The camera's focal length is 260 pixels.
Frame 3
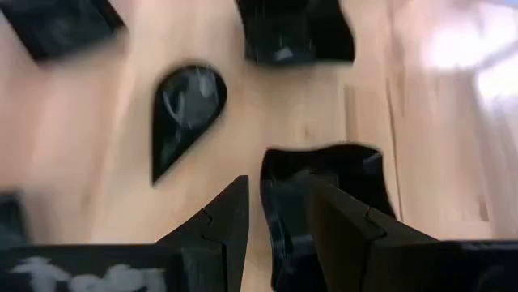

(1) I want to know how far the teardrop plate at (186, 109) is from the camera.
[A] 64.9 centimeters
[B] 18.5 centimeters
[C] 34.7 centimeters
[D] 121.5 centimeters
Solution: [B] 18.5 centimeters
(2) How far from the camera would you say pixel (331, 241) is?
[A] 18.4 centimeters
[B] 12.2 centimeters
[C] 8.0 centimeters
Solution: [C] 8.0 centimeters
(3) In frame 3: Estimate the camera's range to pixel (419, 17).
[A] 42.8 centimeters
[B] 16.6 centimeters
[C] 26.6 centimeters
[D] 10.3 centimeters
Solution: [C] 26.6 centimeters
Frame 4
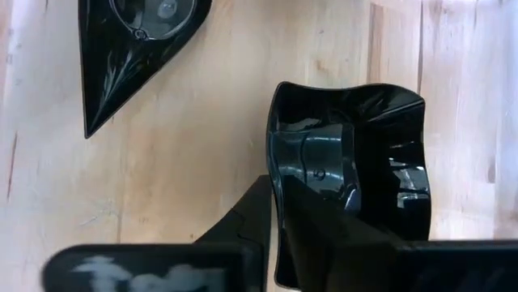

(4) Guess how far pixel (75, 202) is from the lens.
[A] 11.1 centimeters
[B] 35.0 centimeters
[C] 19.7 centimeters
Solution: [A] 11.1 centimeters
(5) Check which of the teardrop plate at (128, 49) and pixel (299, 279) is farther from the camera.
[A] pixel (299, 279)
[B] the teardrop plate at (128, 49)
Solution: [B] the teardrop plate at (128, 49)
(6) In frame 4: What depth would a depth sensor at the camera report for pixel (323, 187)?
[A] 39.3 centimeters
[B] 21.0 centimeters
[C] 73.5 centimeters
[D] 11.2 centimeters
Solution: [D] 11.2 centimeters
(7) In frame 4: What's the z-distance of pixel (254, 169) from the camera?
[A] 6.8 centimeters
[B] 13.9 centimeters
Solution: [B] 13.9 centimeters
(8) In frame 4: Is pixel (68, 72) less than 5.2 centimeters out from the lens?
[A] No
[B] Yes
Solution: [A] No
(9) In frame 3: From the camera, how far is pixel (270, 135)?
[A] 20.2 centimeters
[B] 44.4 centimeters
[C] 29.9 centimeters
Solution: [A] 20.2 centimeters
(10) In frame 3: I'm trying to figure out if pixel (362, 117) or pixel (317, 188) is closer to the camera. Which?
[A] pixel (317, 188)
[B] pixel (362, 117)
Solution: [A] pixel (317, 188)
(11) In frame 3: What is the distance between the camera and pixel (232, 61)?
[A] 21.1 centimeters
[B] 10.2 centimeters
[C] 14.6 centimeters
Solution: [A] 21.1 centimeters
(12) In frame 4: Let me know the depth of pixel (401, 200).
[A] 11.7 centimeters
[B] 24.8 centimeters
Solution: [A] 11.7 centimeters
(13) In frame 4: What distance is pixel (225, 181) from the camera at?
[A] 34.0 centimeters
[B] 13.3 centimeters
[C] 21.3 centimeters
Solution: [B] 13.3 centimeters
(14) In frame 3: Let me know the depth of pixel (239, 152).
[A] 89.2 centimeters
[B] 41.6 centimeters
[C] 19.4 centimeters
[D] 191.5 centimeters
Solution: [C] 19.4 centimeters
